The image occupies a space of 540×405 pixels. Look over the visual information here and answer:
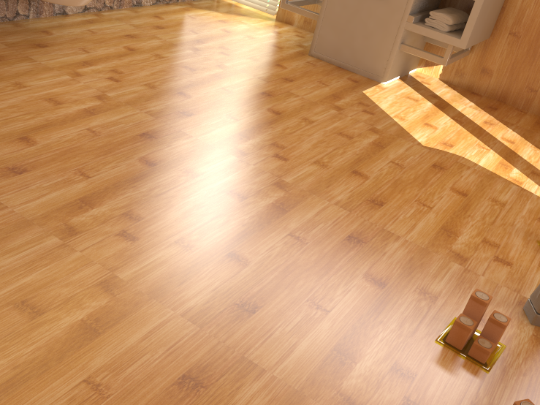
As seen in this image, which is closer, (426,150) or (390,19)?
(426,150)

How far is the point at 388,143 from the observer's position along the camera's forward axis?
2769mm

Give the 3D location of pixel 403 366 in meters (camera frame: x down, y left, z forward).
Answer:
(0.38, -0.31, 1.53)

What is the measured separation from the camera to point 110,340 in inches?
53.8

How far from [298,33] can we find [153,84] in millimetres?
1591

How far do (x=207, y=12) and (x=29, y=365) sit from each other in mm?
3172

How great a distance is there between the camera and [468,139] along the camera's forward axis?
9.98ft

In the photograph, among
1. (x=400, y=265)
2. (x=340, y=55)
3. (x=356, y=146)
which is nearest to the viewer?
(x=400, y=265)

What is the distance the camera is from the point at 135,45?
10.3 feet

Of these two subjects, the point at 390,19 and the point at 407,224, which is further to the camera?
the point at 390,19

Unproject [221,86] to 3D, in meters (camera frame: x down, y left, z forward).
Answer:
(-0.52, 0.22, 2.92)

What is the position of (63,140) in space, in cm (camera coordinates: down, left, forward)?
(-20, 68, 211)

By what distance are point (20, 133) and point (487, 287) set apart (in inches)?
60.3

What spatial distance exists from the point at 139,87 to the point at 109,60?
31 cm

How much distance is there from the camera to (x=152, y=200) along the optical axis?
1.91 metres

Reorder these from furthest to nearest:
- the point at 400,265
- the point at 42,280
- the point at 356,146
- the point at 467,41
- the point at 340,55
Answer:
1. the point at 340,55
2. the point at 467,41
3. the point at 356,146
4. the point at 400,265
5. the point at 42,280

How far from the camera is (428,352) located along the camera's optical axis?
159 cm

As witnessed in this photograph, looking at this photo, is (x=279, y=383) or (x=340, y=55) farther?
(x=340, y=55)

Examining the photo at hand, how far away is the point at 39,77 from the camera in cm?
253

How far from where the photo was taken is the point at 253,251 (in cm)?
180

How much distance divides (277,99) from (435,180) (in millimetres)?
816

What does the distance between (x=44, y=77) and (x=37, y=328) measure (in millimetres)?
1474

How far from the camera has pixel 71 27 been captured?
3176 mm
